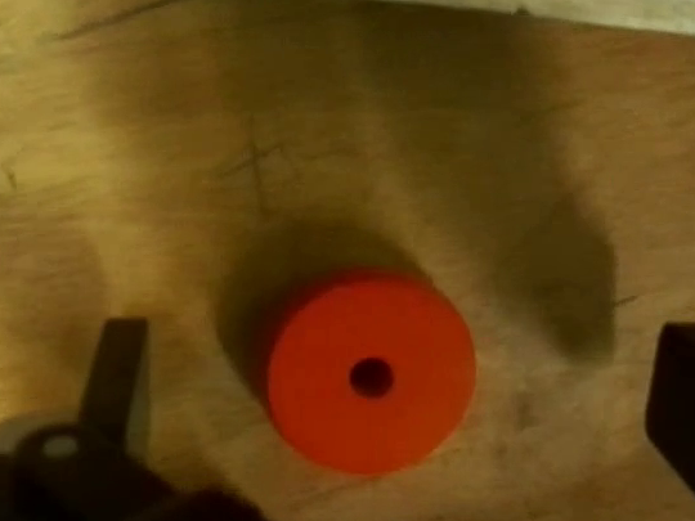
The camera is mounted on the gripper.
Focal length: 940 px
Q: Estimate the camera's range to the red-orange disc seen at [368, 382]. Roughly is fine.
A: 16cm
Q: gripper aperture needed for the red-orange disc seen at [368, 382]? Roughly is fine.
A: 4cm
